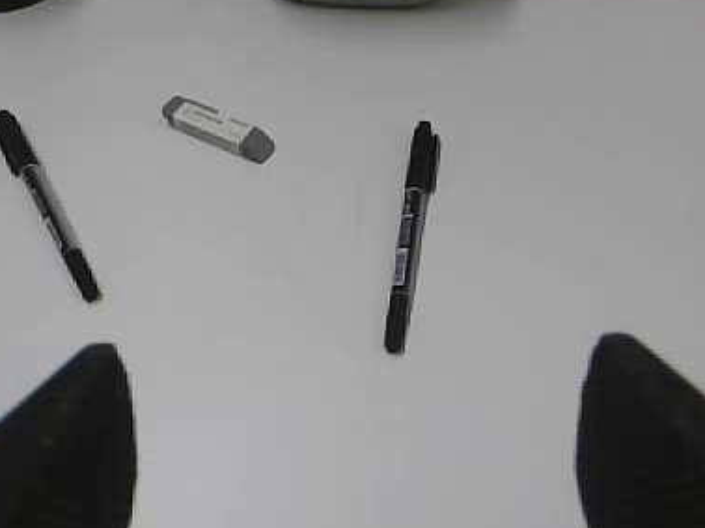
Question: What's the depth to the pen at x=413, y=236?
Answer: It's 0.435 m away.

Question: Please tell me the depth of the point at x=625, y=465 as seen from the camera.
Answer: The camera is 0.104 m from the point at x=625, y=465.

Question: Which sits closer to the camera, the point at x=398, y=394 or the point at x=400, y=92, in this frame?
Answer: The point at x=398, y=394 is closer to the camera.

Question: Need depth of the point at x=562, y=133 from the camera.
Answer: Estimated at 0.482 m.

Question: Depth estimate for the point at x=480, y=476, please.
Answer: Roughly 0.371 m.

